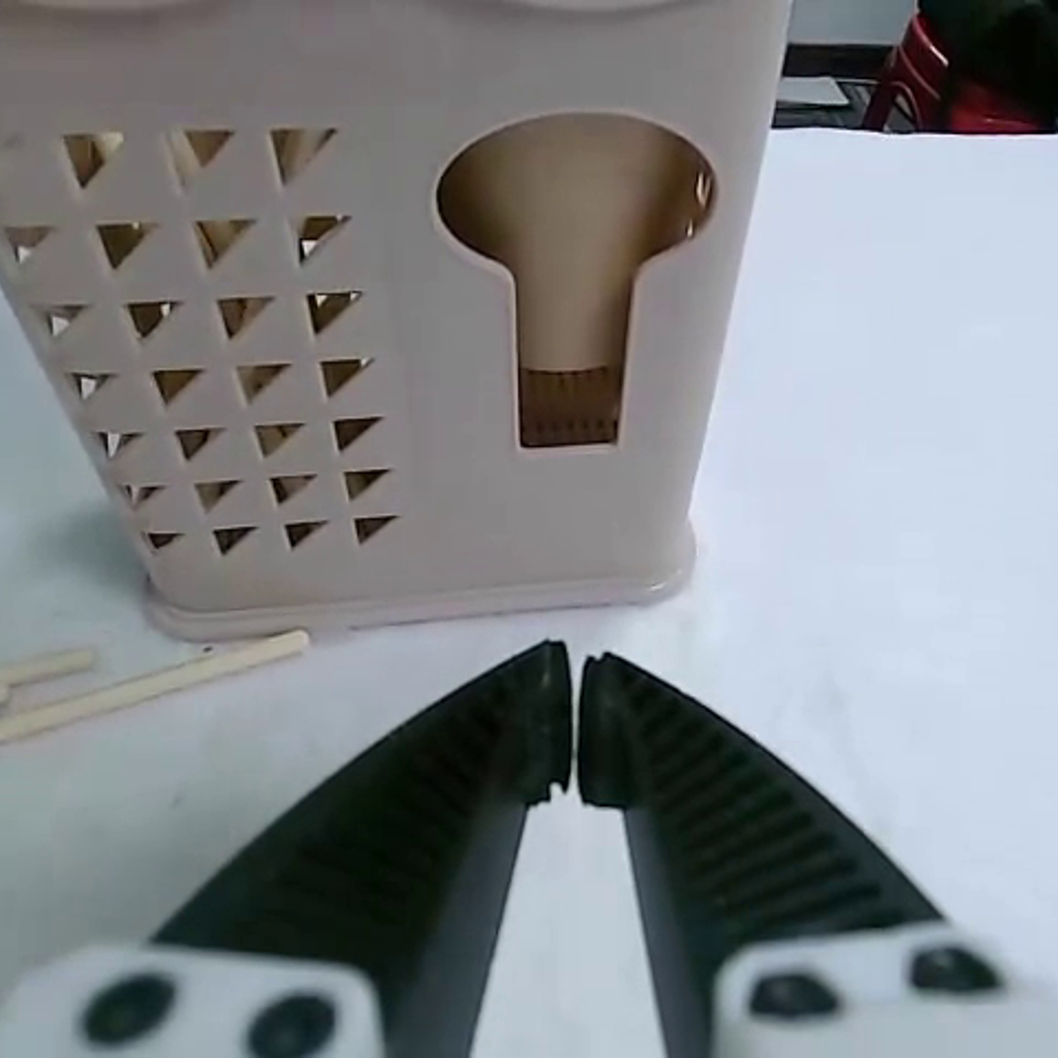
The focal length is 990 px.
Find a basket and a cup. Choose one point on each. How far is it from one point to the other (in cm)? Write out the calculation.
Basket: pixel (355, 331), depth ≈ 18.6 cm
Cup: pixel (576, 265), depth ≈ 18.6 cm
Gap in the image plane ≈ 4.3 cm
Depth gap = 18.6 - 18.6 = 0.0 cm
Total distance = √(gap in the image plane² + depth gap²) = √(4.3² + 0.0²) = 4.3 cm
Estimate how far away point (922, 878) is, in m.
0.218
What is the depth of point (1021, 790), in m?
0.234
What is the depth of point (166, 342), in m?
0.184
